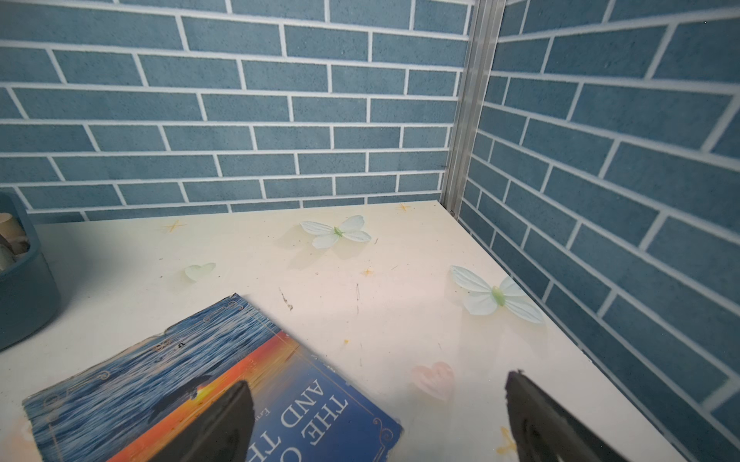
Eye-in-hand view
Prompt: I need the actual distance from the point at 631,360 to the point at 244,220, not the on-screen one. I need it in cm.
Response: 52.8 centimetres

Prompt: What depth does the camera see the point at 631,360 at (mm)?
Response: 260 millimetres

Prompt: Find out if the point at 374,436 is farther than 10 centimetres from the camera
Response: Yes

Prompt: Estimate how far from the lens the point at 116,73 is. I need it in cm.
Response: 35.3 centimetres

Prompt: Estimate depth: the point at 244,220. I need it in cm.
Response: 43.7 centimetres

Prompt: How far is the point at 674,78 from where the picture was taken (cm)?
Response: 21.4 centimetres

